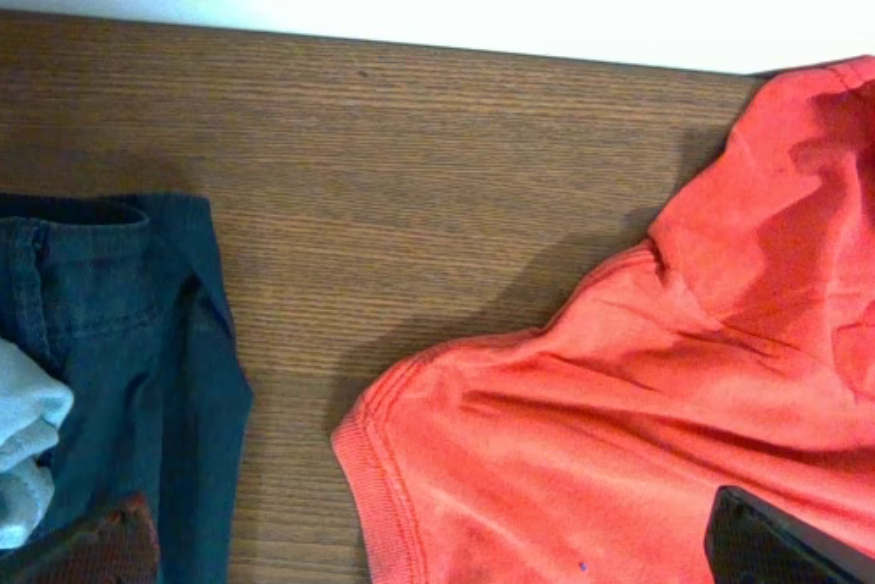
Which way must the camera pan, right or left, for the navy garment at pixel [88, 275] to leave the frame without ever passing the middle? Right.
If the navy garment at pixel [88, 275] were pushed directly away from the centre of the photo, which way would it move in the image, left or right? Left.
